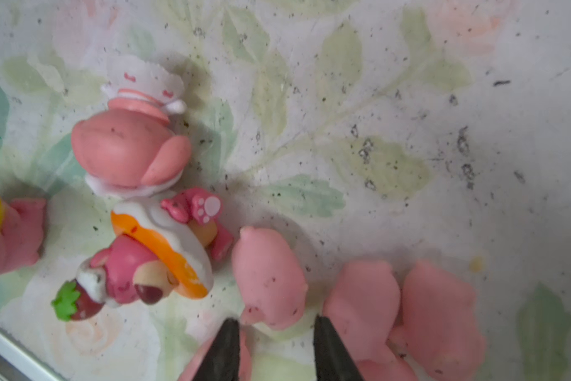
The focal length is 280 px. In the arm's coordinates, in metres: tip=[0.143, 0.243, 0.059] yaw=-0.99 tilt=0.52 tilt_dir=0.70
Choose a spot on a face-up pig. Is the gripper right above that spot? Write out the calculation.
Face-up pig: pixel (267, 271)
Where the gripper would land: (276, 298)
Gap right in the picture ≈ -0.004 m
Gap up in the picture ≈ 0.011 m
Picture right, in the arm's axes = (cos(yaw), sin(yaw)) = (cos(-0.99), sin(-0.99)) = (0.549, -0.836)
Picture up, in the arm's axes = (-sin(yaw), cos(yaw)) = (0.836, 0.549)
Move = gap right × picture right + gap up × picture up = -0.004 × (0.549, -0.836) + 0.011 × (0.836, 0.549) = (0.007, 0.009) m
New position = tip + move = (0.143, 0.243) + (0.007, 0.009) = (0.150, 0.252) m
Distance to move = √(0.007² + 0.009²) = 0.011 m
Lined up (within 0.02 m)? 0.011 < 0.02, so yes
